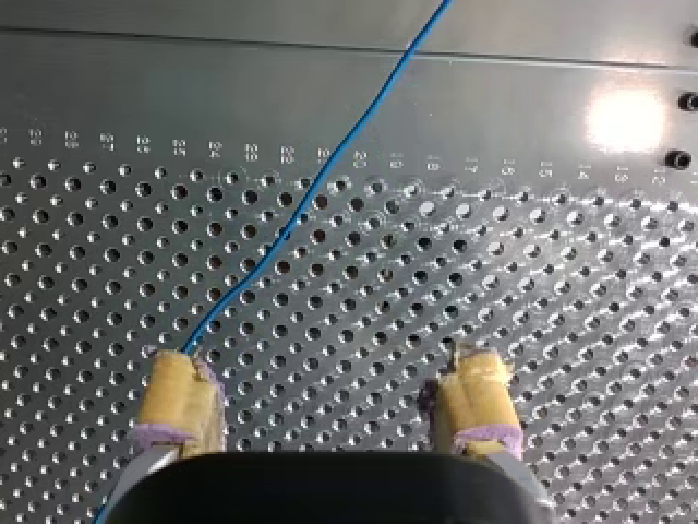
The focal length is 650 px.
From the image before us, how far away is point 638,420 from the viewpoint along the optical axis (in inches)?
16.01

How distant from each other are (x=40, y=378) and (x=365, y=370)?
20.3 cm

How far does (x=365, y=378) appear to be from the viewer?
1.310 feet

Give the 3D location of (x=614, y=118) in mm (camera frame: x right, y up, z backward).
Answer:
(138, 74, -353)

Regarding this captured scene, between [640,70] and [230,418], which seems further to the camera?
[230,418]

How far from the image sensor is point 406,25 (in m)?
0.341

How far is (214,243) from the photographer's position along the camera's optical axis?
376 mm

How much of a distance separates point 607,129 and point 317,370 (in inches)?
8.26

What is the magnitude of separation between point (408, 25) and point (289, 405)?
23.0cm

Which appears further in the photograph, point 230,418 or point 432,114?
point 230,418

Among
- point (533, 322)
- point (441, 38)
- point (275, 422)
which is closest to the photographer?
point (441, 38)

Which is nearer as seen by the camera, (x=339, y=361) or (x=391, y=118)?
(x=391, y=118)

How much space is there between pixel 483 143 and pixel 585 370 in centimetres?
14.9

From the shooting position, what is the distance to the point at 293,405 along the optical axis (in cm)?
40.8

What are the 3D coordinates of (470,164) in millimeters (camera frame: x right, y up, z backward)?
(65, 53, -361)

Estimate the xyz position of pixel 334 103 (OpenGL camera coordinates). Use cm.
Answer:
(-0.8, 8.4, -35.2)

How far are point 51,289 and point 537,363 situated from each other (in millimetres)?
293

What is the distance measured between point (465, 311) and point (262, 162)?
0.144 meters

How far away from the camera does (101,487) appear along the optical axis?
42.4 cm

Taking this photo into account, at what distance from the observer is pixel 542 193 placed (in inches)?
14.36

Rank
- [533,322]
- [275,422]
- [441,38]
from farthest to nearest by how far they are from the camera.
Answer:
[275,422], [533,322], [441,38]

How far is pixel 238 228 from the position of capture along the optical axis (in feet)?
1.224

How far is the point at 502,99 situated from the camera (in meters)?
0.350
